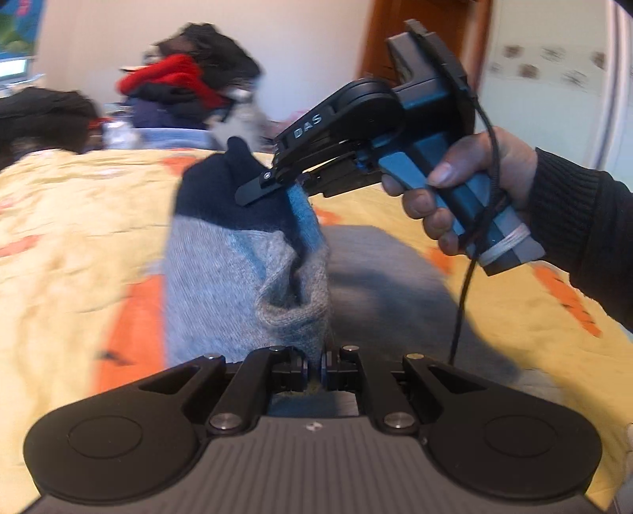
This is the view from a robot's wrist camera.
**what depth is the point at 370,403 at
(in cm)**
6.9 cm

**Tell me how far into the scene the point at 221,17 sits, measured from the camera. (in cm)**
166.0 cm

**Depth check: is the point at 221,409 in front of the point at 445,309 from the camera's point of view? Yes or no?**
yes

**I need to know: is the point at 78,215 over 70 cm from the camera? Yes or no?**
no

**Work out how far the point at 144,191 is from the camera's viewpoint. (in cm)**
42.5 cm

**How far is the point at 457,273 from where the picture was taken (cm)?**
37.5 cm

